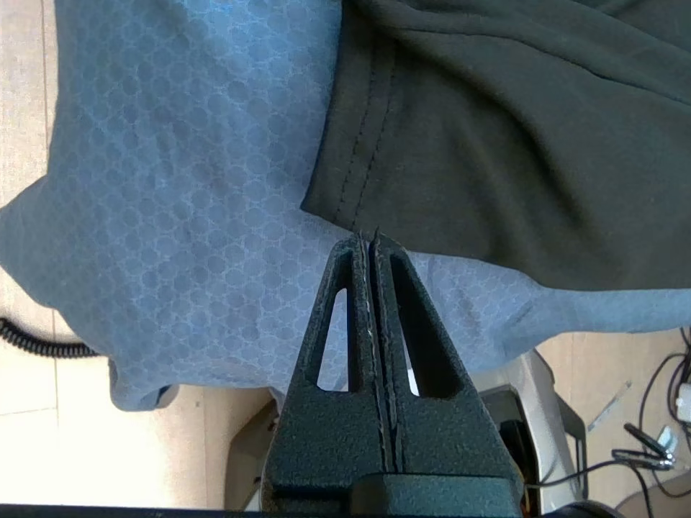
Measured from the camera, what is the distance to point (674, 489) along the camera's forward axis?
1.21m

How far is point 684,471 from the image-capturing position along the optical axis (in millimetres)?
1228

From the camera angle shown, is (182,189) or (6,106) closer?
(182,189)

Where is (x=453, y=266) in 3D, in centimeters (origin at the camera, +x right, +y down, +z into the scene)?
(4.5, 0.3, 20.0)

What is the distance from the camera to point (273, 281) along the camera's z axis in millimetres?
176

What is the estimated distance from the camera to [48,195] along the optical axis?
18.3 centimetres

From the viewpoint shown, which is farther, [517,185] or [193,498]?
[193,498]

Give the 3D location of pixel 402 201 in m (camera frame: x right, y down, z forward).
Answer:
(0.020, -0.020, 0.168)

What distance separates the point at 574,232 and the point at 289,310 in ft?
0.38

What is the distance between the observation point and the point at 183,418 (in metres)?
0.69

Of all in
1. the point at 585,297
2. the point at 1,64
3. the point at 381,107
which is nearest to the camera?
the point at 381,107

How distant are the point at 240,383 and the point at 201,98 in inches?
4.99

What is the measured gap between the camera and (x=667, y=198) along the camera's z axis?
19.8cm

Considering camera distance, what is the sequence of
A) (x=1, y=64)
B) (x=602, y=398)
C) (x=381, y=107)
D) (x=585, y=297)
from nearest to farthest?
(x=381, y=107), (x=585, y=297), (x=1, y=64), (x=602, y=398)

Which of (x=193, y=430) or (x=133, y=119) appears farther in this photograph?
(x=193, y=430)

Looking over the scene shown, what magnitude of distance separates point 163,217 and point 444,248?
0.11m

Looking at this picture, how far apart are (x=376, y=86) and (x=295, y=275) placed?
0.238 ft

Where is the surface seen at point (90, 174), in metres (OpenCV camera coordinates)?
(-0.095, -0.031, 0.170)

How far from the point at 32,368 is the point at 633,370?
1228mm

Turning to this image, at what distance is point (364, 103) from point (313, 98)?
0.061 feet

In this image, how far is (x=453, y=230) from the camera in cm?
18.0

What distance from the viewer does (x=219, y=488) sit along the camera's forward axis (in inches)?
28.31

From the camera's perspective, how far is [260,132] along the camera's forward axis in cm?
16.2
